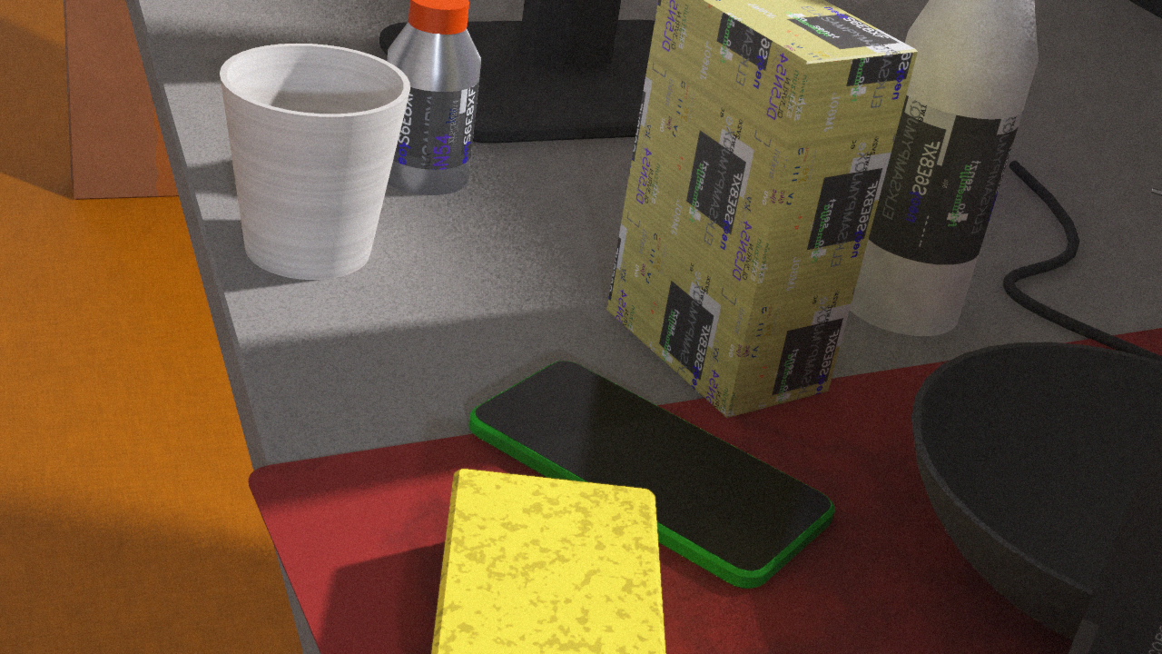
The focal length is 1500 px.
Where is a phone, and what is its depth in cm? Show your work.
Pixel: (662, 455)
Endpoints: (500, 392), (800, 551)
Size in the image = √((800 − 500)² + (551 − 392)²) = 340 px
True size ≈ 14.1 cm
Depth = focal length × true size / size in the image = 1500 × 14.1 / 340 = 62.2 cm
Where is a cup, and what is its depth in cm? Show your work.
Pixel: (309, 157)
Endpoints: (269, 272), (323, 44)
Size in the image = √((323 − 269)² + (272 − 44)²) = 234 px
True size ≈ 11.2 cm
Depth = focal length × true size / size in the image = 1500 × 11.2 / 234 = 71.8 cm
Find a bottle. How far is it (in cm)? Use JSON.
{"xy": [436, 98], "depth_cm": 76.1}
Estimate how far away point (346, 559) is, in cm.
53.1
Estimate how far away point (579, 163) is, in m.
0.849
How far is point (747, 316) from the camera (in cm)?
61.7
